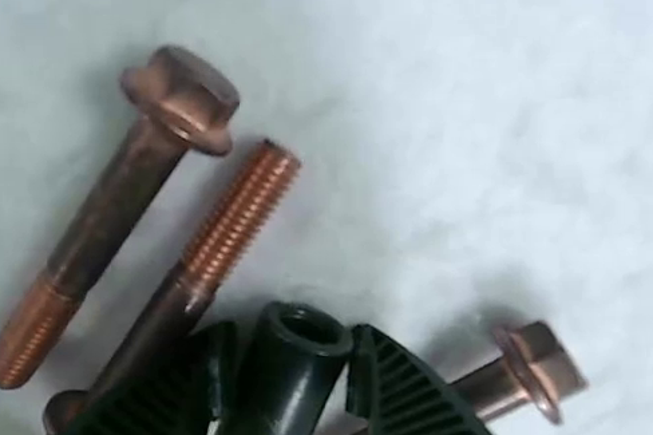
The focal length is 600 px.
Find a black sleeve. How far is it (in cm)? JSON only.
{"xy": [281, 398], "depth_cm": 11.9}
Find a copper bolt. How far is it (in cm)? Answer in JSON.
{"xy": [509, 380], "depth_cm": 12.5}
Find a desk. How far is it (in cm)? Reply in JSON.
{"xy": [503, 89], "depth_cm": 11.7}
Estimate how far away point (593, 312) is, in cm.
13.0
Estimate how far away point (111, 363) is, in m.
0.132
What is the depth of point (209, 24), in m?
0.114
